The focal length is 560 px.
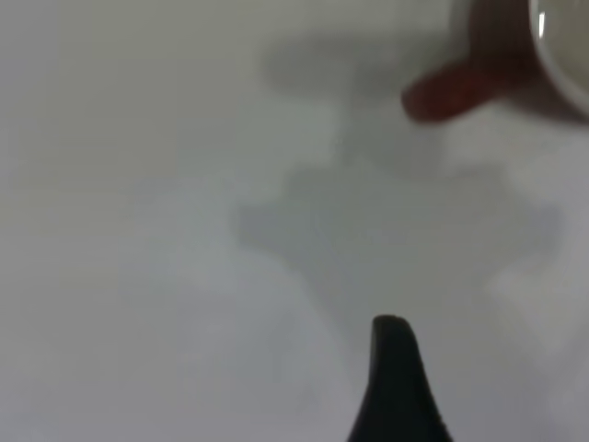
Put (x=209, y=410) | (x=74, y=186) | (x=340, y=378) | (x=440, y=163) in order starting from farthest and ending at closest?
1. (x=209, y=410)
2. (x=74, y=186)
3. (x=440, y=163)
4. (x=340, y=378)

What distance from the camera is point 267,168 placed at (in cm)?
29.0

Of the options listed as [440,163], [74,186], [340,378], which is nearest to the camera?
[340,378]

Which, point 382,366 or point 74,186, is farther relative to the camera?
point 74,186

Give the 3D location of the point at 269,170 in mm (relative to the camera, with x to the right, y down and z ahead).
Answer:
(-16, -29, 291)

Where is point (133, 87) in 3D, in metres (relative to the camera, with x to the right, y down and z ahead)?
(-0.085, -0.072, 0.289)

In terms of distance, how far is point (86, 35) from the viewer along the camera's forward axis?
0.287m

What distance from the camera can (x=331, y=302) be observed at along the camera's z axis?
11.97 inches

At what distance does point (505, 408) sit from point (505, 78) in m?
0.174

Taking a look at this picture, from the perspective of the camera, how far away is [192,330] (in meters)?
0.320

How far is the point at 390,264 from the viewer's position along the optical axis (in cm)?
29.4

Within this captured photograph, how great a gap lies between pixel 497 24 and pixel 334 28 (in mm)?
74

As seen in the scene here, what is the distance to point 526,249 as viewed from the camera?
28.3 centimetres

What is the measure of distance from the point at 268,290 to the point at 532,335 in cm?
14.0

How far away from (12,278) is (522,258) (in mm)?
280

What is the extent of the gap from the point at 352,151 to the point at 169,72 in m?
0.100

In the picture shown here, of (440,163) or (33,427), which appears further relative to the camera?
(33,427)

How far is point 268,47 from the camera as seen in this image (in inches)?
10.87

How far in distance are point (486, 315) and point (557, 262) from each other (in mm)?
43

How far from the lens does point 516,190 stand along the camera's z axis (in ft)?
0.907

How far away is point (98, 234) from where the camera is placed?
0.312 meters

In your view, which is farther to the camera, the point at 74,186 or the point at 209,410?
the point at 209,410

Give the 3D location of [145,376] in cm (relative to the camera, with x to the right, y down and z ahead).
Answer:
(-9.1, 8.7, 33.2)
